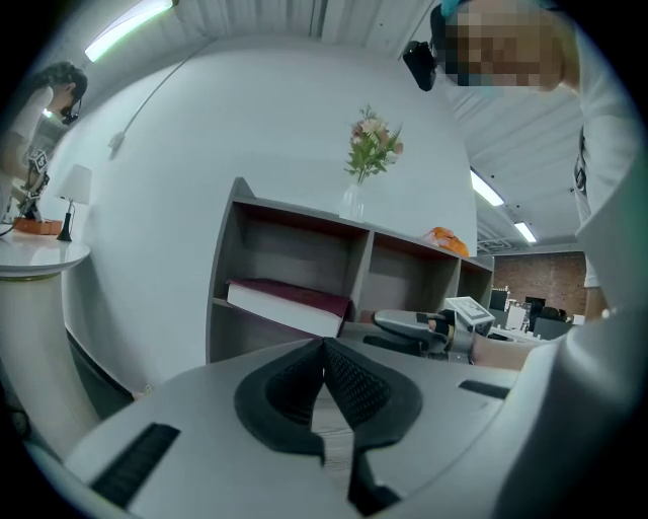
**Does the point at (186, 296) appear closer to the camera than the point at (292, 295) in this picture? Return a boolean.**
False

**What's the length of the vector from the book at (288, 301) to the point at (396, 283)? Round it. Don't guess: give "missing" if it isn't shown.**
About 38 cm, straight-line.

